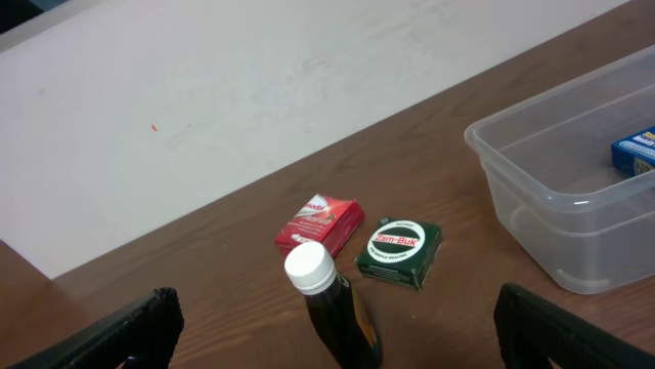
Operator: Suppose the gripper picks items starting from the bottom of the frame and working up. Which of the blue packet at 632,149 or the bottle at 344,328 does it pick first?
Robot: The bottle
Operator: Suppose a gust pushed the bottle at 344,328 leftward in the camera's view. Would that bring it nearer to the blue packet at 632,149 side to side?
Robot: No
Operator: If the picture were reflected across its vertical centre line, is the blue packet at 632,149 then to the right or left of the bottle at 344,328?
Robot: Left
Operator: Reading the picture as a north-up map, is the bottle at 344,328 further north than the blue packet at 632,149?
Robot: No
